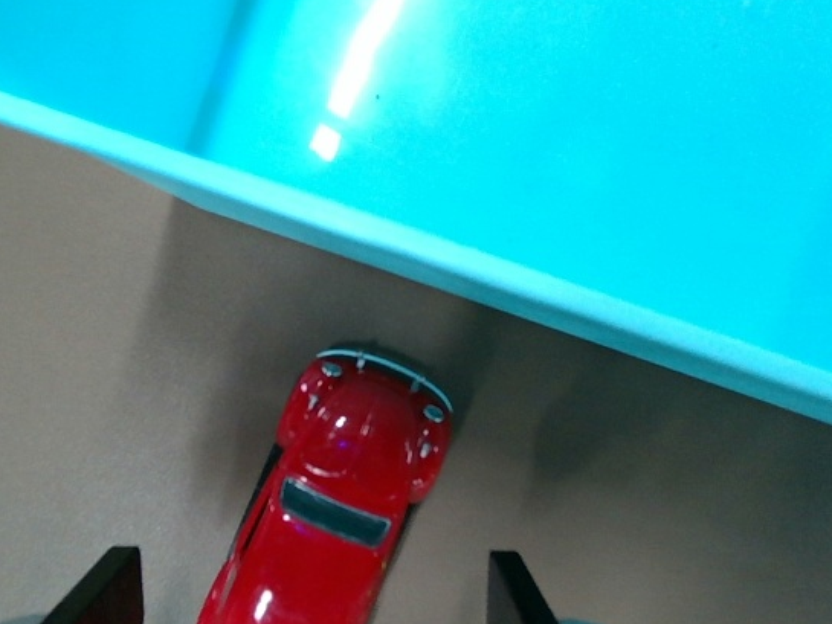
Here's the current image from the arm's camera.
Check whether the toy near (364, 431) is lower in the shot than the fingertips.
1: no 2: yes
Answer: 1: no
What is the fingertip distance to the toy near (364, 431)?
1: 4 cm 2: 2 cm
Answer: 1: 4 cm
